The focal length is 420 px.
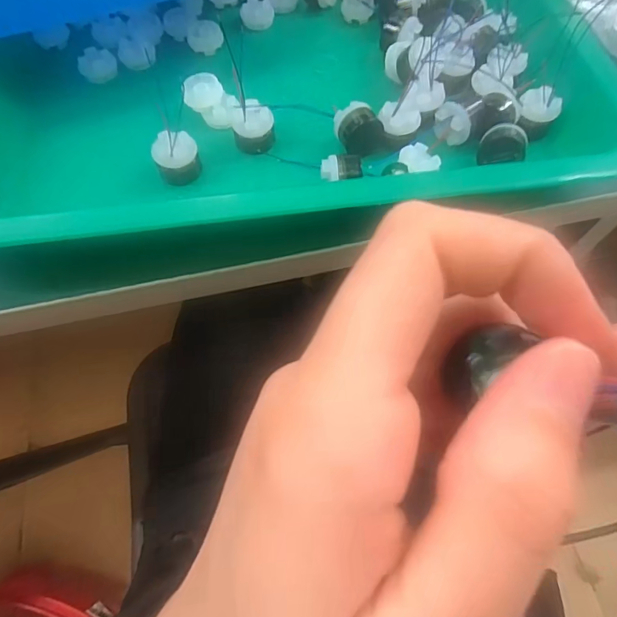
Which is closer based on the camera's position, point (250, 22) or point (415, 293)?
point (415, 293)

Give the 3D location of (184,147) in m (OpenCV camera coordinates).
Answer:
(-0.060, -0.077, 0.204)

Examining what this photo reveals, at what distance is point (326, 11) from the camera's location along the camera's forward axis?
281mm

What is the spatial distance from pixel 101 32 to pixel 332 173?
18.6 cm

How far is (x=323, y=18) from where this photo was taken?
0.279 metres

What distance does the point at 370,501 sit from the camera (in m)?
0.065

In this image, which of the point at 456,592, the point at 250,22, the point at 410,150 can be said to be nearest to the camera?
the point at 456,592

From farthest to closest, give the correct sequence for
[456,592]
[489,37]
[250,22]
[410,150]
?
1. [250,22]
2. [489,37]
3. [410,150]
4. [456,592]

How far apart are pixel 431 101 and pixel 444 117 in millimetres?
13

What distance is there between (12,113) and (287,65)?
0.497 ft

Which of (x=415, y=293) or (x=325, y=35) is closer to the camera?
(x=415, y=293)

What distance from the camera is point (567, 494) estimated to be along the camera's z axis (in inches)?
2.42

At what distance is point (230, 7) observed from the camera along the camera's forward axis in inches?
11.12

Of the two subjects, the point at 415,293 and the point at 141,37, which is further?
the point at 141,37

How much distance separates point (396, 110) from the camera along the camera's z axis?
8.43 inches

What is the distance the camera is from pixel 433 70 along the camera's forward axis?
0.227m

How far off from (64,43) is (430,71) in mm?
221

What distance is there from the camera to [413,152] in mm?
207

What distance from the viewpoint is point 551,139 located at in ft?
0.749

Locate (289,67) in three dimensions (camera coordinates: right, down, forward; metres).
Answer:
(-0.011, -0.143, 0.251)

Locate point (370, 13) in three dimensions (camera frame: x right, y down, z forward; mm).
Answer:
(40, -189, 271)

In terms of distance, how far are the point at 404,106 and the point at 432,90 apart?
2.0cm

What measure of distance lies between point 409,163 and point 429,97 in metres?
0.045
